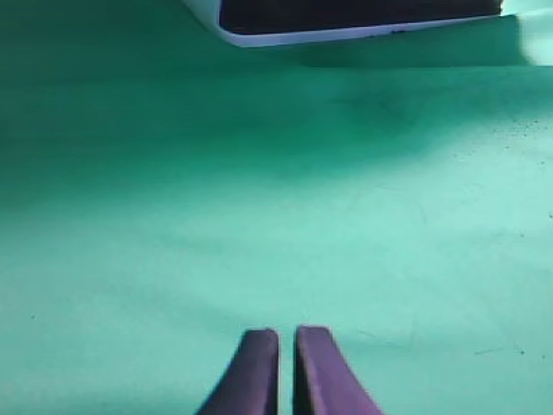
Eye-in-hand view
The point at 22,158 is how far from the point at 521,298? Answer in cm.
32.1 centimeters
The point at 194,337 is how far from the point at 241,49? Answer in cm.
32.5 centimeters
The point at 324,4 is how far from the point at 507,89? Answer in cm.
18.8 centimeters
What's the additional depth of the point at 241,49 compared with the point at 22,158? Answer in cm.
18.0 centimeters
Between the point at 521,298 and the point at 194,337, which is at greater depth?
the point at 521,298
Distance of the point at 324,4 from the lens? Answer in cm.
59.8 centimeters
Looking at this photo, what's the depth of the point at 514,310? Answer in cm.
40.8 centimeters
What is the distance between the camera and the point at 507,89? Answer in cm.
61.8 centimeters
